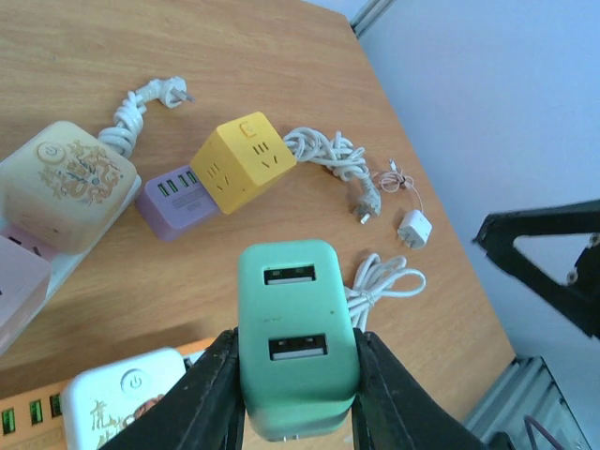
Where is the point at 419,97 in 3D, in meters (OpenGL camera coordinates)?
(0.235, 0.238, -0.700)

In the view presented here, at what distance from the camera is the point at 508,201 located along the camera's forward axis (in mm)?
612

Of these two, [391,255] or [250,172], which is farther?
[391,255]

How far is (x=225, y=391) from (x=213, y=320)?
0.261 m

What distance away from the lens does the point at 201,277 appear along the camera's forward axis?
1.083 feet

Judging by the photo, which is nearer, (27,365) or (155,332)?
(27,365)

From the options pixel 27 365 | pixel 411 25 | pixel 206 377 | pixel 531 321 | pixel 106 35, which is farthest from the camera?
pixel 411 25

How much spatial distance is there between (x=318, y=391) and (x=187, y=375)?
0.085ft

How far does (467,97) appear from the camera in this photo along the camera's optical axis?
25.03 inches

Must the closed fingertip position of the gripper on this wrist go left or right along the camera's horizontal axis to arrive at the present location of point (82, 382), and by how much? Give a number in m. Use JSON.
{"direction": "left", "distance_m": 0.105}

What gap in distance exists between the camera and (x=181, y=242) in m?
0.332

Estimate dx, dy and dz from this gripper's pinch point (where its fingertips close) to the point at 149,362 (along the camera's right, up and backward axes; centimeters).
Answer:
(-8.0, -4.2, -10.1)

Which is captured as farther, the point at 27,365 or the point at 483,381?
the point at 483,381

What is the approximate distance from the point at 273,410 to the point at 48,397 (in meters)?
0.206

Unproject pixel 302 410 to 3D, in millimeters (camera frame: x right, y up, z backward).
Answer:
(1, -39, -76)

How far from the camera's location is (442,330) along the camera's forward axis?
50.2cm

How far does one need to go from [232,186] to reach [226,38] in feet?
0.915

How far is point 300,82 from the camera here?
54.3cm

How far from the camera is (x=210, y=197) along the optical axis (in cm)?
33.2

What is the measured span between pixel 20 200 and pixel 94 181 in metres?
0.038

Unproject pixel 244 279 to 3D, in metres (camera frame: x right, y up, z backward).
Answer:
(-0.013, -0.014, -0.089)

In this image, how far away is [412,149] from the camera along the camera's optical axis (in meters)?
0.664

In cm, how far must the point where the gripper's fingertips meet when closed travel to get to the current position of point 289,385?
2.2

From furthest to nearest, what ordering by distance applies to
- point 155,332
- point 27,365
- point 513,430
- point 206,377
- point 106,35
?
point 513,430 > point 106,35 > point 155,332 > point 27,365 > point 206,377

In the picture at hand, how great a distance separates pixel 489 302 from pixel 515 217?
59.8 cm

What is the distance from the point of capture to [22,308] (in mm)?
187

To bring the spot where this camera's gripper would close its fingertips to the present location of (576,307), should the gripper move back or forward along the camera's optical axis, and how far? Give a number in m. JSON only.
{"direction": "forward", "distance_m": 0.061}
